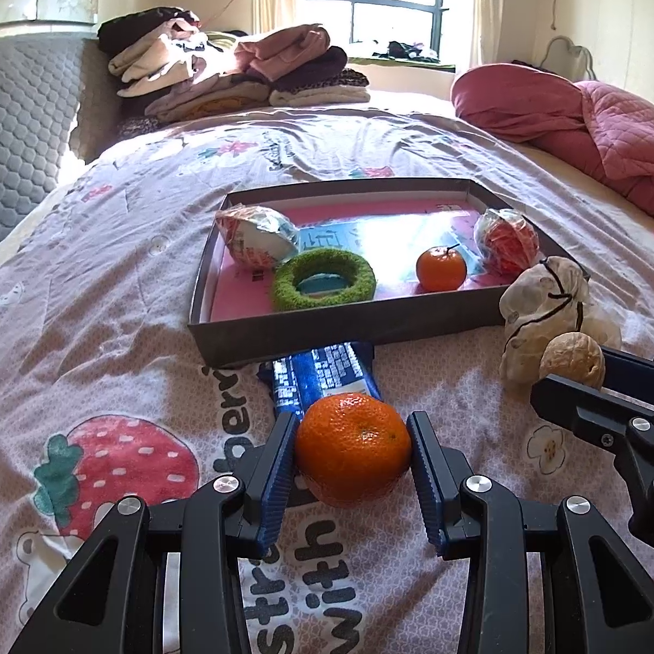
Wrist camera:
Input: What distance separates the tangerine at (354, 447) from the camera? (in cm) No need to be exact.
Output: 10
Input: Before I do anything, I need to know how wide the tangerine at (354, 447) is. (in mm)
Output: 37
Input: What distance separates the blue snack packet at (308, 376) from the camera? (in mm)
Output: 167
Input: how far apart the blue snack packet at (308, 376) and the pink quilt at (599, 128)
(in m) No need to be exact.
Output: 0.90
